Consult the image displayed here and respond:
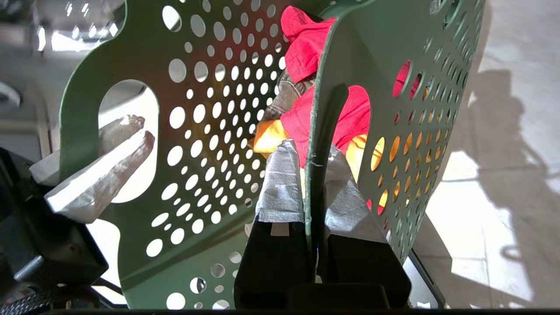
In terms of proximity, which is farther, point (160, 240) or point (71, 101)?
point (160, 240)

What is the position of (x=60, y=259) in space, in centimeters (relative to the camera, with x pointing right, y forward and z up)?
(-12.9, 16.5, -6.0)

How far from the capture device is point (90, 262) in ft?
0.590

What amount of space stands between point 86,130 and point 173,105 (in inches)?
2.25

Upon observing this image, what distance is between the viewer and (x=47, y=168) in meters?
0.182

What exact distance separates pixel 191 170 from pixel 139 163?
0.149ft

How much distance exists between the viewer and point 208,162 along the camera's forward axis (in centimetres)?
25.1

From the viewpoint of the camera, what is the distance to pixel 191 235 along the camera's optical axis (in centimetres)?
26.3

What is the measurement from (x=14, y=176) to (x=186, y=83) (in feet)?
0.409

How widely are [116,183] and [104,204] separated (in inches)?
0.62

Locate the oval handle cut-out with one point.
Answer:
[129,98]

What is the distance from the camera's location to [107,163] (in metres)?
0.186

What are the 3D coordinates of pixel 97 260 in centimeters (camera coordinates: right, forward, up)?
(-12.0, 18.5, -6.8)

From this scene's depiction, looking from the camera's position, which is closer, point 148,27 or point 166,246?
point 148,27

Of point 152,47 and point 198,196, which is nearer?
point 152,47

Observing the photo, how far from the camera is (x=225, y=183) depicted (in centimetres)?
28.0

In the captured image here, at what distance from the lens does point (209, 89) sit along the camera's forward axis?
0.753 ft

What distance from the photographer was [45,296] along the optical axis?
166 mm
